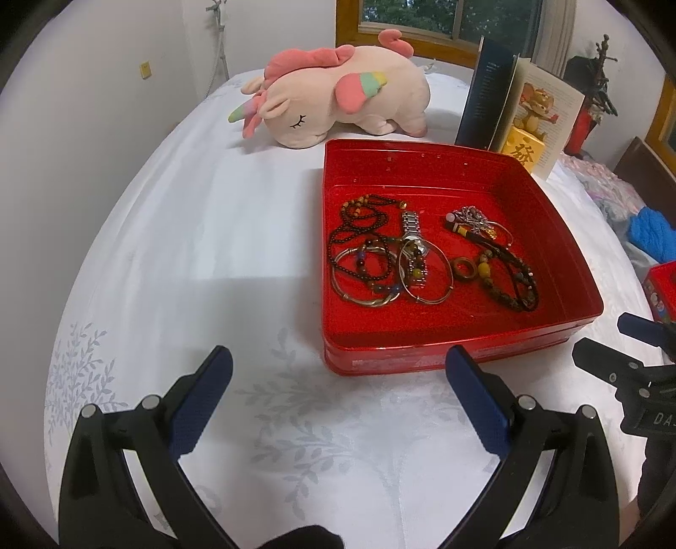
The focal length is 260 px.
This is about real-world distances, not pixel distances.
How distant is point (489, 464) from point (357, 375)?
138 millimetres

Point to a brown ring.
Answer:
[464, 270]

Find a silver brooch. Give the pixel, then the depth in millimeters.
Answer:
(473,217), 277 millimeters

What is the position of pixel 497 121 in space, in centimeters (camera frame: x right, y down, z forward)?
(22.5, -22.1, 26.8)

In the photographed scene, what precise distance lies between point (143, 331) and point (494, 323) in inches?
13.64

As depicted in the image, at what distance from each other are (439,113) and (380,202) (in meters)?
0.389

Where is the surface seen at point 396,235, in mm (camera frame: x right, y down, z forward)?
(61, -44, 265)

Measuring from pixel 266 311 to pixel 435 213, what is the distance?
8.51 inches

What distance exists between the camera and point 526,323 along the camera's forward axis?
0.206 m

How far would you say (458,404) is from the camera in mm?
172

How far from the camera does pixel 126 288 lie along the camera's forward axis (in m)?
0.233

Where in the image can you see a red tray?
[562,236]

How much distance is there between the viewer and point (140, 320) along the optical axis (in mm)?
212

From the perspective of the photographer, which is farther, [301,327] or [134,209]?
[134,209]

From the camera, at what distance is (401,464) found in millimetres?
149

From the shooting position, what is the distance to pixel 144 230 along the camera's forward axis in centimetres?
28.2

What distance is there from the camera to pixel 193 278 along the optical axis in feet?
0.782

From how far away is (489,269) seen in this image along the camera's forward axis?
0.756 ft

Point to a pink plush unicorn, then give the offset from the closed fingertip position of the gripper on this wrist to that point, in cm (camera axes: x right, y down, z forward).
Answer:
(333, 105), offset (-0.6, -26.9, 16.8)

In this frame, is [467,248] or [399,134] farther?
[399,134]

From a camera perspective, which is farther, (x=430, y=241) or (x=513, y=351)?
(x=430, y=241)

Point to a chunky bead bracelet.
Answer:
[513, 281]

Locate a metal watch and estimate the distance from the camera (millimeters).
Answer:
[410, 228], 260 millimeters
